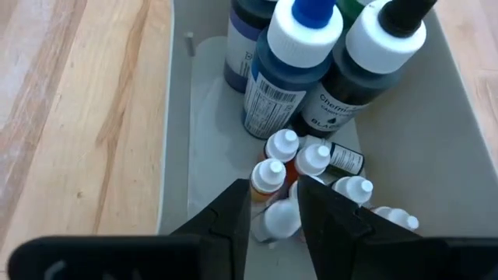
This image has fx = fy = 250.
**Measuring in pixels up from the bottom edge of the photo, is the white cap seen at (282, 144) at a lesser height than the small bottle seen at (292, 59)?
A: yes
B: no**
A

**Cropping slivers off the image's upper edge, which object is lost sooner, the small bottle seen at (292, 59) or the white cap seen at (282, 144)?
A: the white cap
B: the small bottle**
B

